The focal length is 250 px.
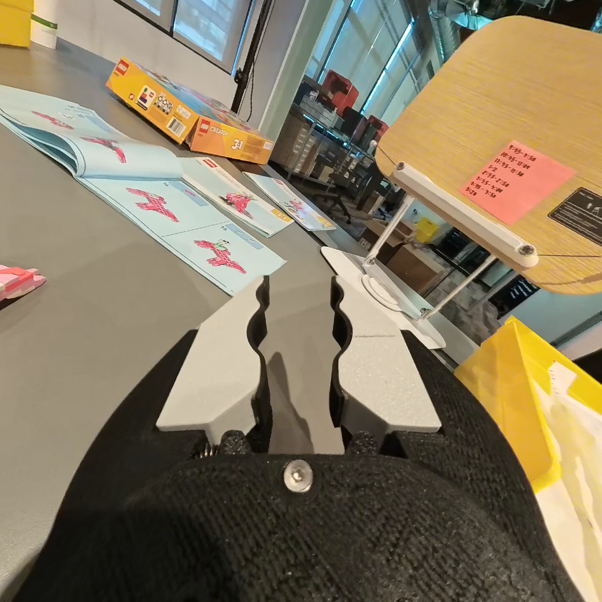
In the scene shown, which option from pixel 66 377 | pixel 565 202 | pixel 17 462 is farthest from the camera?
pixel 565 202

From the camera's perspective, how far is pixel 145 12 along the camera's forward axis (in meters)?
2.17

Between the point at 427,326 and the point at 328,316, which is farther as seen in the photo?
the point at 427,326

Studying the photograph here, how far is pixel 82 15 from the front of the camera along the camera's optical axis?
190.4 cm

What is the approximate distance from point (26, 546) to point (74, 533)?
84 mm

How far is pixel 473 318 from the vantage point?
11.509 feet

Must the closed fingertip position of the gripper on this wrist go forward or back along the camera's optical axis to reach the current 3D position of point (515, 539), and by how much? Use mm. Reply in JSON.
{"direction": "back", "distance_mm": 108}

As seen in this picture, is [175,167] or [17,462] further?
[175,167]

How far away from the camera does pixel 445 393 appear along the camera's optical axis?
2.78 inches

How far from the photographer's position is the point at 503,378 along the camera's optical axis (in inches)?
8.26

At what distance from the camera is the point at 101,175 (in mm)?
259

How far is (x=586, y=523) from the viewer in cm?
14.5

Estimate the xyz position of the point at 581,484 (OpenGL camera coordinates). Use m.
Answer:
(0.175, -0.115, -0.157)

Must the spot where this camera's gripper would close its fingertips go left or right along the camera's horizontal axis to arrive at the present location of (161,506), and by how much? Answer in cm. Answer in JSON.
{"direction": "left", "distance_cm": 2.5}

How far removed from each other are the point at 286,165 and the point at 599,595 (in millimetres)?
4138

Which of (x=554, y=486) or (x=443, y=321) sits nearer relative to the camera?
(x=554, y=486)

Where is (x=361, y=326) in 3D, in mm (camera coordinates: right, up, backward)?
(23, -10, -95)

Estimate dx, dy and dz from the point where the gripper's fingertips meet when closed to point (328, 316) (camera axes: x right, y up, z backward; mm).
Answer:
(32, -32, -145)

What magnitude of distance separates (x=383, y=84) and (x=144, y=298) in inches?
250.91

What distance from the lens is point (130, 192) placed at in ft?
0.89

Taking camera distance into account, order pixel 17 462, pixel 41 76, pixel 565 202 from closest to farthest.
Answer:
pixel 17 462
pixel 565 202
pixel 41 76

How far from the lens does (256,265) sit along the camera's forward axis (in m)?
0.30

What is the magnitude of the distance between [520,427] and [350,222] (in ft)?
13.06

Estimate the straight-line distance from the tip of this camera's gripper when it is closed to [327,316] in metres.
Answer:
0.15

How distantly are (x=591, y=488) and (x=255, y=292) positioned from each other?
235 millimetres

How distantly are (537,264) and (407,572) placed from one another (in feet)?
1.17

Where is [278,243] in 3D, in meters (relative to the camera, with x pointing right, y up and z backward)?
(-0.033, 0.085, -0.373)
